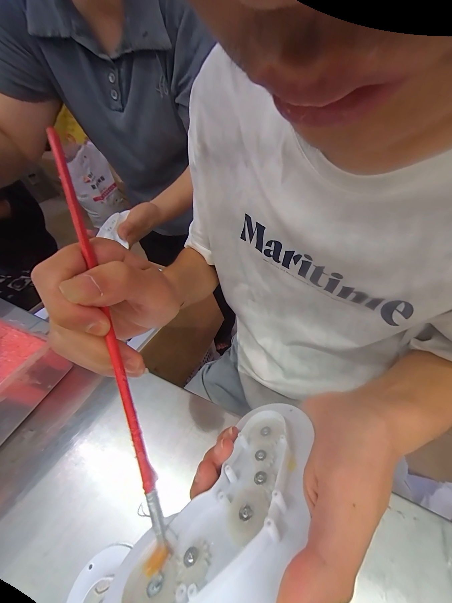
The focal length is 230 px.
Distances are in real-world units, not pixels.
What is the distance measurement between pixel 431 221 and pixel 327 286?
0.354ft

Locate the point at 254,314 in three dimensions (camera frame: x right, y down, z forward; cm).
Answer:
(4.7, 2.1, 37.3)

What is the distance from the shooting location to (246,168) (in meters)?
0.235

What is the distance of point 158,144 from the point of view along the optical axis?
456mm

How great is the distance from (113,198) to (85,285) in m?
2.117

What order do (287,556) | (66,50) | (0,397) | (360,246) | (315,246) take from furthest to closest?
(66,50)
(0,397)
(315,246)
(360,246)
(287,556)

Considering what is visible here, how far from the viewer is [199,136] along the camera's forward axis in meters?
0.239

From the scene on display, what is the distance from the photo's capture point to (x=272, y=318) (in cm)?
35.9

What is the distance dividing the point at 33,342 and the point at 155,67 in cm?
46.5

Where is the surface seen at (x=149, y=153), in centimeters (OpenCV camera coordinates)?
(-15.6, -30.3, 46.5)

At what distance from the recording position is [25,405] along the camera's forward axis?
276 mm

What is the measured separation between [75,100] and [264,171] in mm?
461

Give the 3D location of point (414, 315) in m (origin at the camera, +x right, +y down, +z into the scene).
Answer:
(0.175, 0.013, 0.211)

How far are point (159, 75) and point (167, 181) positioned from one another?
0.656 feet

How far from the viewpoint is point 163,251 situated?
0.749 metres

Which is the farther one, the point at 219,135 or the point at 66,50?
the point at 66,50

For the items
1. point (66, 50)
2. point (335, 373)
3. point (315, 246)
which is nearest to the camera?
point (315, 246)

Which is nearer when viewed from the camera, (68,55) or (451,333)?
(451,333)

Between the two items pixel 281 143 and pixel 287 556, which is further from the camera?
pixel 281 143

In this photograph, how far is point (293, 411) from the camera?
179 mm

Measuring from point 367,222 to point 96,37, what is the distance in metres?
0.532

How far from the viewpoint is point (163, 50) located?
14.01 inches

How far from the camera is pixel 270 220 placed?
0.246 m
